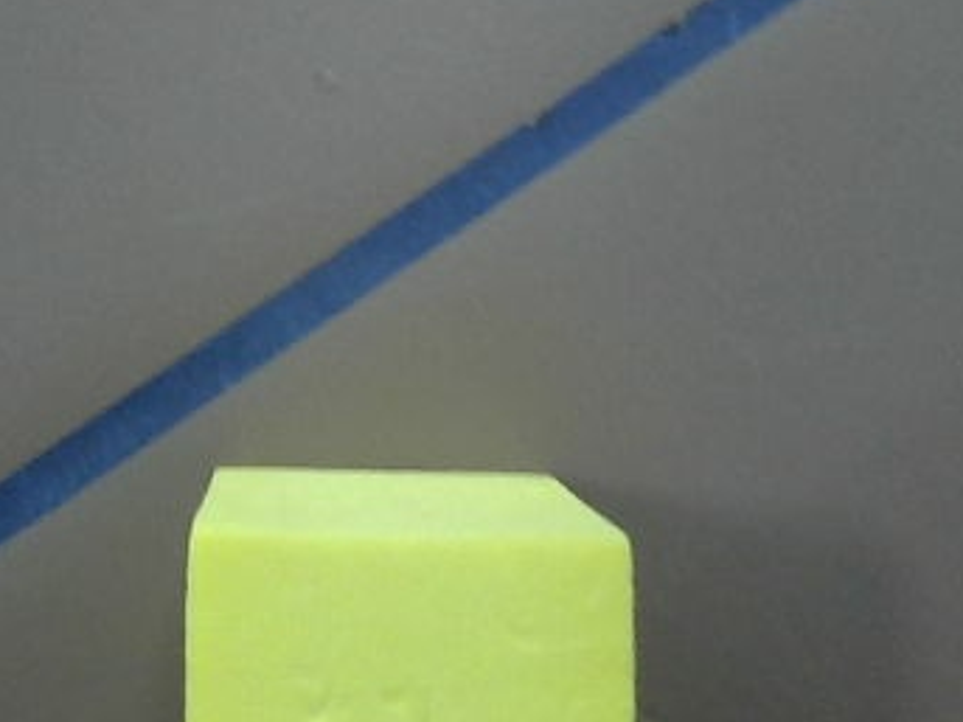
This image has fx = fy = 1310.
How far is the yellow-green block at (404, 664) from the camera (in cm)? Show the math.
True span ≈ 6.1 cm
Opposite edges: (189, 664), (633, 664)
Span in pixels = 633 − 189 = 444 px
Depth = focal length × true span / span in pixels = 1310 × 6.1 / 444 = 18.0 cm
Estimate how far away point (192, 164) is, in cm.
24.5
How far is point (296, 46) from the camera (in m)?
0.247
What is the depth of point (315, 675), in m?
0.180
